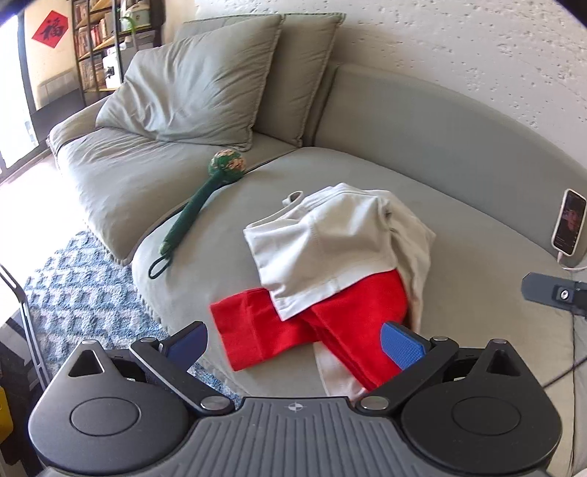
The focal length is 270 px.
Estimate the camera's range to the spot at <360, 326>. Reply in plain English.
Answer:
The depth of the spot at <360, 326> is 10.1 in.
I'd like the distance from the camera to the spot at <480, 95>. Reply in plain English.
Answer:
Seen from the camera, the spot at <480, 95> lies at a depth of 21.0 in.
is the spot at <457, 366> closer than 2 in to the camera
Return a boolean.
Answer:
False
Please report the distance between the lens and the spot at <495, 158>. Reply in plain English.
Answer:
The estimated depth of the spot at <495, 158> from the camera is 20.1 in.
